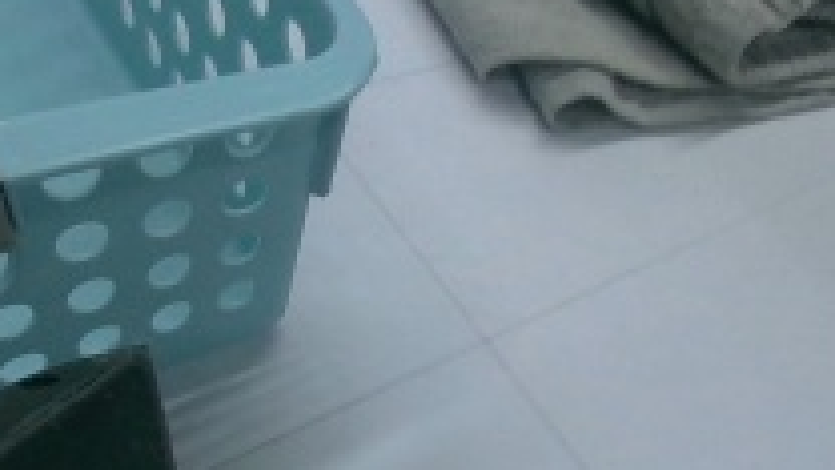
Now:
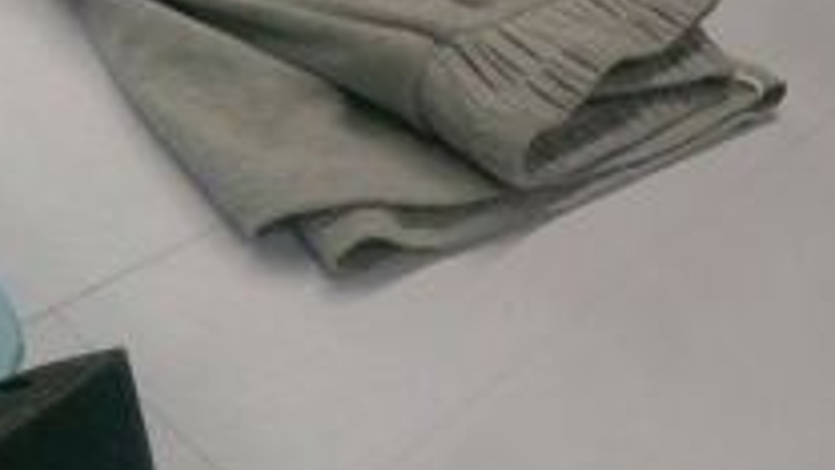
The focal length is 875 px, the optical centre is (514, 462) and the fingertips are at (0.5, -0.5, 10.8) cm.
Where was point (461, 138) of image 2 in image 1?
[685, 25]
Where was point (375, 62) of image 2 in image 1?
out of view
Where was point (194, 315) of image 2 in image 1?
[423, 132]
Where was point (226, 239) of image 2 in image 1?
[458, 75]
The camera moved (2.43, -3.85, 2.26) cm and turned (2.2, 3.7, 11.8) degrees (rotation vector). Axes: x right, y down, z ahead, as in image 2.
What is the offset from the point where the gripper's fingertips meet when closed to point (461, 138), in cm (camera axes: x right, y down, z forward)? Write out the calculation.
Same point in image 1: (685, 25)
Lens distortion: small
Corrected for the turn = (685, 25) rotated by (-2.2, -3.7, -11.8) degrees = (538, 50)
Shift in y = 50 - 138 = -88 px
Pixels from centre = 50 - 462 = -412 px
Depth = (focal length * move down - pixels from centre * move ahead) / shift = (875 * (-3.85) - (-412) * 2.26) / (-88) = (-3368.75 - (-931.12)) / (-88) = -2437.63 / (-88) = 27.7 cm
Right of the camera = (x - centre x) * depth / focal length = (461 - 514) * 27.7 / 875 = -1.7 cm
Down from the camera = (y - centre y) * depth / focal length = (138 - 462) * 27.7 / 875 = -10.3 cm
Offset = (right, down, depth) - fingertips = (-1.7, -10.3, 27.7) - (0.5, -0.5, 10.8) = (-2.2, -9.8, 16.9) cm
Between the fingers? no
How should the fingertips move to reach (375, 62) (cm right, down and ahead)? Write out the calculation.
Same point in image 1: out of view, so can't triangulate
Estimated depth: about 26.6 cm
Right of the camera: about -4.3 cm
Down from the camera: about -12.3 cm
Offset = (right, down, depth) - fingertips = (-4.3, -12.3, 26.6) - (0.5, -0.5, 10.8) = (-4.8, -11.8, 15.8) cm
Between the fingers? no
